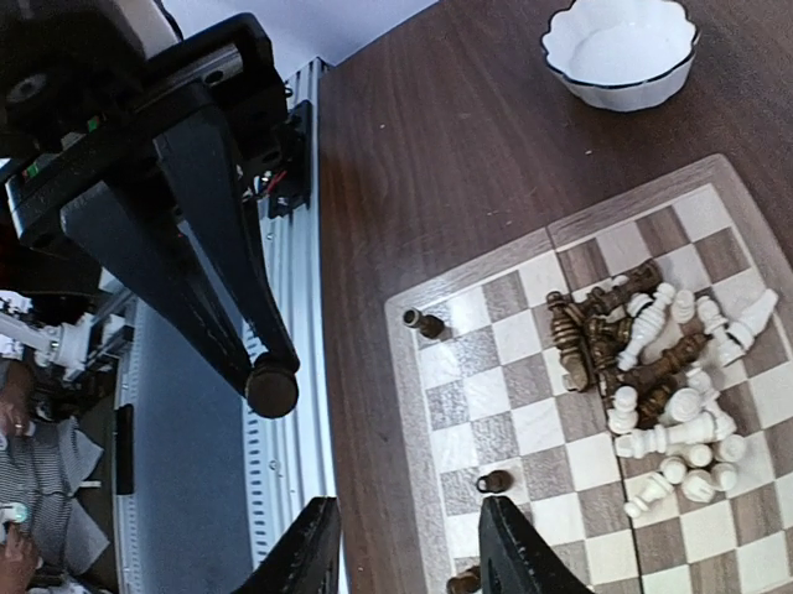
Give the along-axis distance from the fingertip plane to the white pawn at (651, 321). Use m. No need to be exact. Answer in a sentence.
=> The forward offset of the white pawn at (651, 321) from the gripper's fingertips along the gripper's pointing direction is 0.12 m.
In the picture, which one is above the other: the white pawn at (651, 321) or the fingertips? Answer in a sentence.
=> In the picture, the white pawn at (651, 321) is above the fingertips.
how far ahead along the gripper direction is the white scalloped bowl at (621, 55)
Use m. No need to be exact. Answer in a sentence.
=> Counting only the direction the gripper points, the white scalloped bowl is ahead of the jaw tips by 0.30 m.
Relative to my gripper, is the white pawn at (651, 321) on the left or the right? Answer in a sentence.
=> The side of the gripper that the white pawn at (651, 321) is on is the right.
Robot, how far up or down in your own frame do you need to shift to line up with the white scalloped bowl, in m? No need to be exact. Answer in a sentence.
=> The gripper's vertical error to the white scalloped bowl, expressed in its own frame, is 0.16 m up.
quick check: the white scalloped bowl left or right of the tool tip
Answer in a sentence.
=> Relative to the gripper, the white scalloped bowl is on the right.
